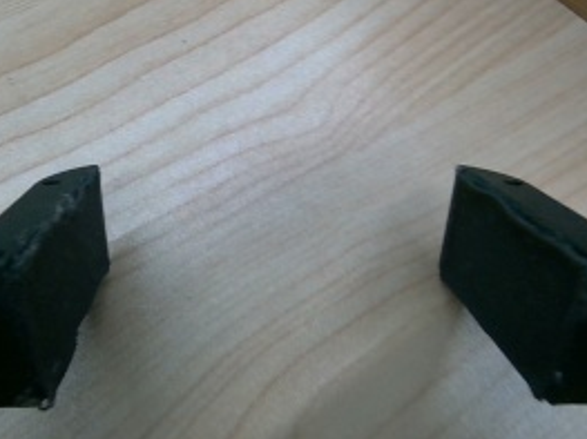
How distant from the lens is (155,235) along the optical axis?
0.103m

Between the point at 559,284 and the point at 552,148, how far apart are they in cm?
6.4

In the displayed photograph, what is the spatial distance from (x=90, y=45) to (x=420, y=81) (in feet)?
0.284

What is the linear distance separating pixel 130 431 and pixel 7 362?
0.106ft

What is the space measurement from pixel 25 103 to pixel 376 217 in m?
0.089

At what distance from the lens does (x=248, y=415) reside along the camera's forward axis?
9.1cm

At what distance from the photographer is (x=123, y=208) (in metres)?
0.105

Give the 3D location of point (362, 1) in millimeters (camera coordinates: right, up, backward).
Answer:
(19, 61, -137)

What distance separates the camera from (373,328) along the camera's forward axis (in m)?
0.100

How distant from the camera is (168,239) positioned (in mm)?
103

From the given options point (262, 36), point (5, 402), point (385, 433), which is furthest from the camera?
point (262, 36)

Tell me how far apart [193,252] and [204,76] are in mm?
48

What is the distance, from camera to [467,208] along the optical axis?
0.285ft

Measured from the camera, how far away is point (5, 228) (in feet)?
0.218

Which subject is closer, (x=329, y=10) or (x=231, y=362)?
(x=231, y=362)

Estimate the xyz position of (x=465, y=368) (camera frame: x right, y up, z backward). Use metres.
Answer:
(0.033, -0.029, -0.099)

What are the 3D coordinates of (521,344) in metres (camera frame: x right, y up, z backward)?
(0.034, -0.019, -0.078)

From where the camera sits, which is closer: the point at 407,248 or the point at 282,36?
the point at 407,248

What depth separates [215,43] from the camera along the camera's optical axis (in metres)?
0.126

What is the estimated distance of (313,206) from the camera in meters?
0.110

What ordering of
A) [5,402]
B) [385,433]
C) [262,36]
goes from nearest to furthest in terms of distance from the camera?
[5,402], [385,433], [262,36]

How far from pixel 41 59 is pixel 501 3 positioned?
5.00 inches
